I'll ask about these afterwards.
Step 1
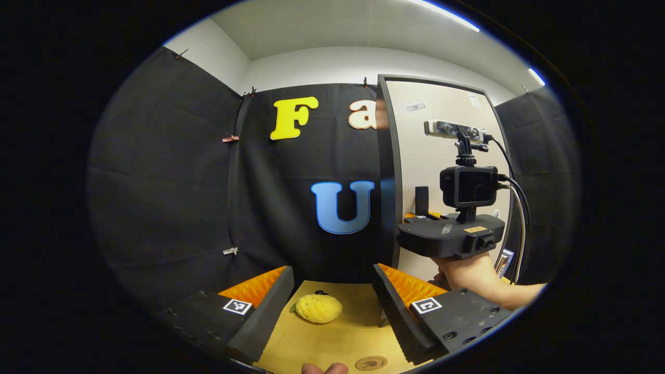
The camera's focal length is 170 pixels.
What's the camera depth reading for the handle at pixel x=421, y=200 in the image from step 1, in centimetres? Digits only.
31.1

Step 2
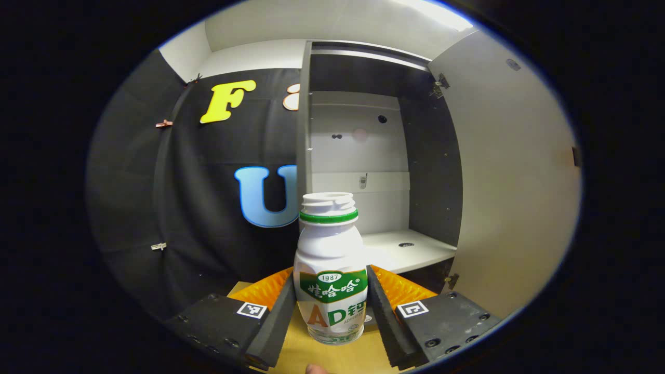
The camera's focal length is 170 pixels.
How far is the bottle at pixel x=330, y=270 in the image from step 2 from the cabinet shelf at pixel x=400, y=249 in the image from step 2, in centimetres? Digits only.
35.9

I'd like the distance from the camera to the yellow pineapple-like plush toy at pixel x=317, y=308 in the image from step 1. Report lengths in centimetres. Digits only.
44.2

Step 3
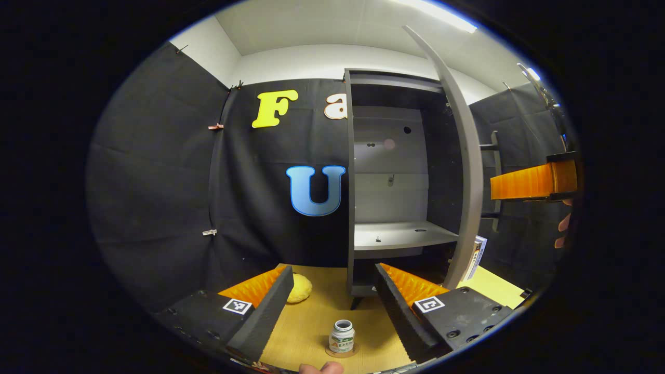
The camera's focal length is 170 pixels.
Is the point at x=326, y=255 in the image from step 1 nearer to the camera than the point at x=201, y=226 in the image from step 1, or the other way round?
point at x=201, y=226 in the image from step 1

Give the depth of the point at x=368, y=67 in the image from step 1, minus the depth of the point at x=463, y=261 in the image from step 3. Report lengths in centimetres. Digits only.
51.9

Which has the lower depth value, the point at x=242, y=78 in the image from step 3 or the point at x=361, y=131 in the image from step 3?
point at x=361, y=131 in the image from step 3

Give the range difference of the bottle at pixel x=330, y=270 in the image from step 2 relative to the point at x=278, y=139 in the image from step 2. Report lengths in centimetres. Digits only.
-57.7

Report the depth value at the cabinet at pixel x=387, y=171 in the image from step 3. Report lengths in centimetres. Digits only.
67.7

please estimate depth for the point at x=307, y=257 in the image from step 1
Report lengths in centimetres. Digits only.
79.4

